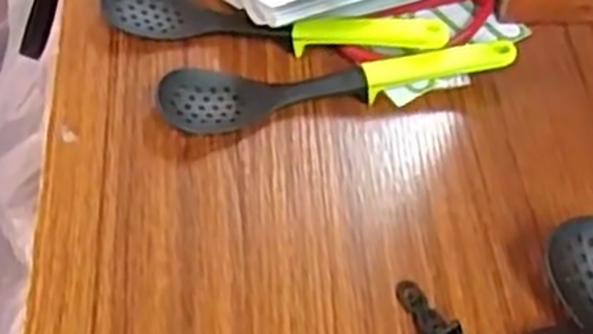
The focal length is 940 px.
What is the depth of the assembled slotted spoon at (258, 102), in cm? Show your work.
Opposite edges: (154, 98), (512, 65)
Physical size across the view ≈ 17.8 cm
Size in pixels = √((512 - 154)² + (98 - 65)²) = 360 px
Depth = focal length · physical size / size in pixels = 940 · 17.8 / 360 = 46.5 cm
